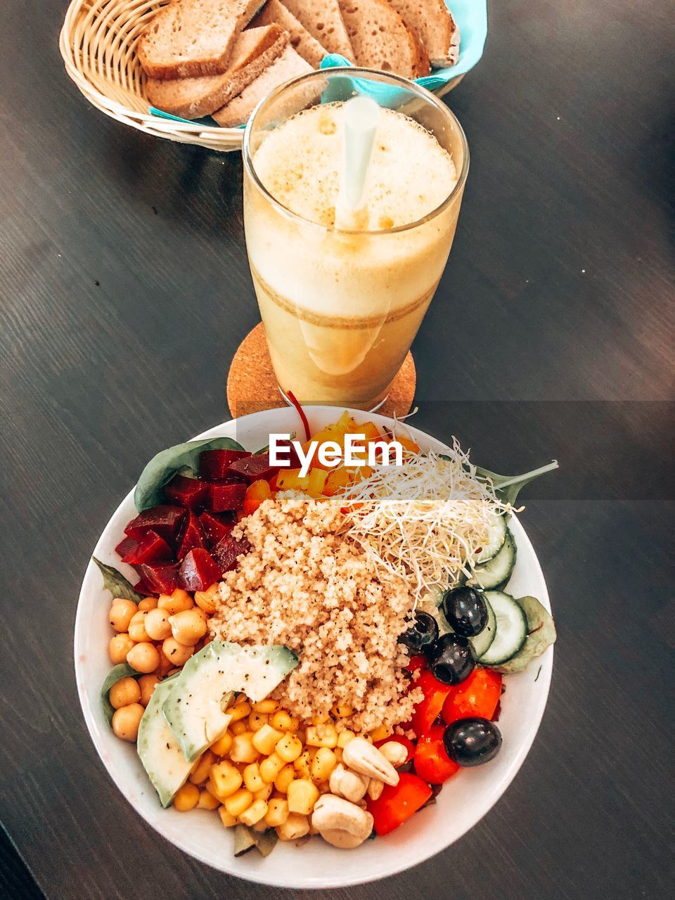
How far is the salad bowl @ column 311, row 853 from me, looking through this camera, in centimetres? 39.8 centimetres
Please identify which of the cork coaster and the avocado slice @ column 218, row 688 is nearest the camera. the avocado slice
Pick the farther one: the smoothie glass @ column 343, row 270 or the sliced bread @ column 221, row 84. the sliced bread
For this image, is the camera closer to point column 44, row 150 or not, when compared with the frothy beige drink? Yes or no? no
